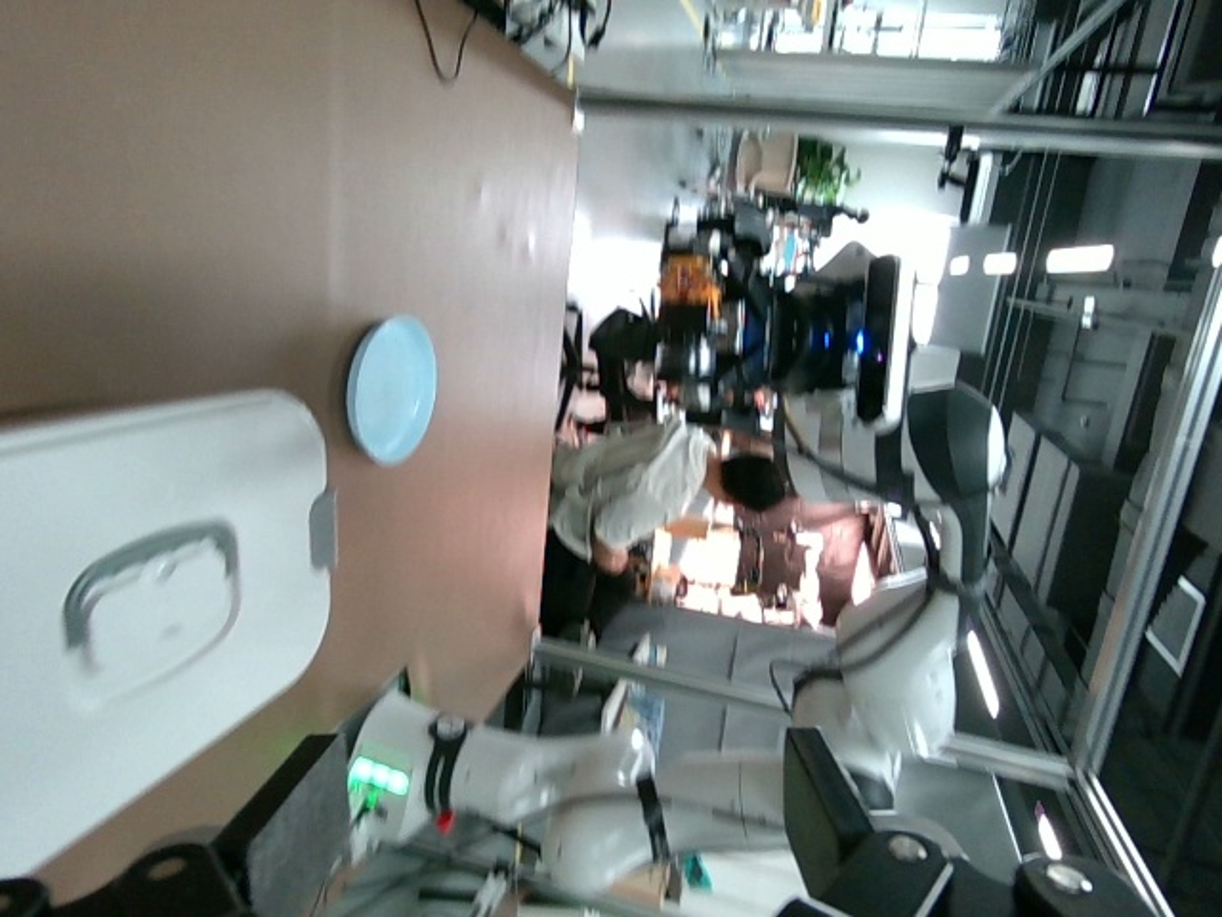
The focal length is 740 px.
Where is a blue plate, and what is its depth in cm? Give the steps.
Location: (392, 377)
Endpoints: (385, 465), (397, 318)
Apparent span = √((397 - 385)² + (465 - 318)²) = 147 px
True span ≈ 18.7 cm
Depth = focal length × true span / apparent span = 740 × 18.7 / 147 = 94.1 cm
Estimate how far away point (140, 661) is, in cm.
45.1
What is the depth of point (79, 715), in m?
0.42
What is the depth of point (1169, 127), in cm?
112.6
